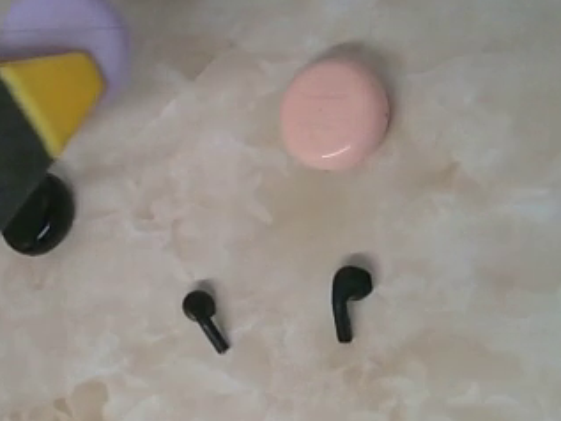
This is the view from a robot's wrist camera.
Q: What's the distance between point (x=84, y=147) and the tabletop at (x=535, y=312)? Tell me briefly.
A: Just about 25.0 cm.
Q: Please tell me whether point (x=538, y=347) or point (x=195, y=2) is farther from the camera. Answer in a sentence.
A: It would be point (x=195, y=2).
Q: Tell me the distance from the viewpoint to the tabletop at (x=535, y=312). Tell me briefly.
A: Close to 27.4 cm.
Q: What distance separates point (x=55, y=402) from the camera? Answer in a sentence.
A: I'd estimate 37.1 cm.
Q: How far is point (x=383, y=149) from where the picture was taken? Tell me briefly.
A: 31.1 cm.
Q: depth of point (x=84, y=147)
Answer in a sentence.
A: The camera is 39.2 cm from point (x=84, y=147).
